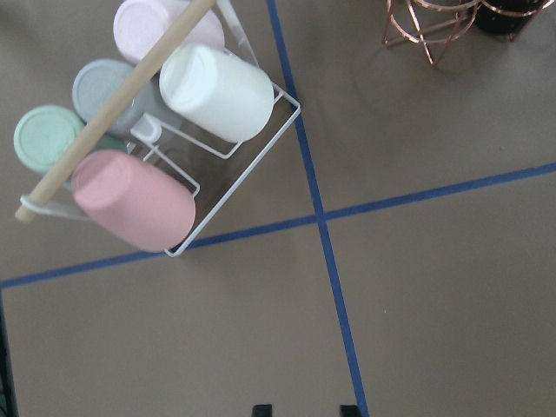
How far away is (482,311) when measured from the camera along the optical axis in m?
0.419

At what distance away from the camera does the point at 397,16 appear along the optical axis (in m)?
0.458

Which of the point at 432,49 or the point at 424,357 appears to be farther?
the point at 432,49

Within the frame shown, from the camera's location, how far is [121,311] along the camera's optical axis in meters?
0.463

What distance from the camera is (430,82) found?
447 millimetres

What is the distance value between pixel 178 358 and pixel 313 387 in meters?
0.152

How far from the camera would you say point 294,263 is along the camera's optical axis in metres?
0.446

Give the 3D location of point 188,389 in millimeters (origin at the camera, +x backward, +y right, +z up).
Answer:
(-447, -100, -198)

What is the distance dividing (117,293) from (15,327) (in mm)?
134

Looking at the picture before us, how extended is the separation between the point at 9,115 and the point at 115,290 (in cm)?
26.2

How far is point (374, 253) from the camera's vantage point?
437 millimetres

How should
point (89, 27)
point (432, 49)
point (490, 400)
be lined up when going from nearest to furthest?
point (490, 400) < point (432, 49) < point (89, 27)

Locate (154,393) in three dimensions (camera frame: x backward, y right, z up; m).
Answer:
(-0.450, -0.139, -0.204)

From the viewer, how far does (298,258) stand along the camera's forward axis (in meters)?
0.446

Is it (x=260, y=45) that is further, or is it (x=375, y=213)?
(x=260, y=45)

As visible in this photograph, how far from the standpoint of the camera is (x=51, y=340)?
470 mm

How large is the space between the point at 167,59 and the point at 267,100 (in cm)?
9.1

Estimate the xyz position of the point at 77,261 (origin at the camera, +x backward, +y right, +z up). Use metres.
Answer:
(-0.475, -0.236, -0.060)

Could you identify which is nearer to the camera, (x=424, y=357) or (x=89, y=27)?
(x=424, y=357)

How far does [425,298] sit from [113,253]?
0.353 m

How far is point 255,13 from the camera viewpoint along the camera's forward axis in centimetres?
47.9

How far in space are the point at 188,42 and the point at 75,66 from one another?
0.887 ft

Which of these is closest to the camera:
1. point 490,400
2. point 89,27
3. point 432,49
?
point 490,400
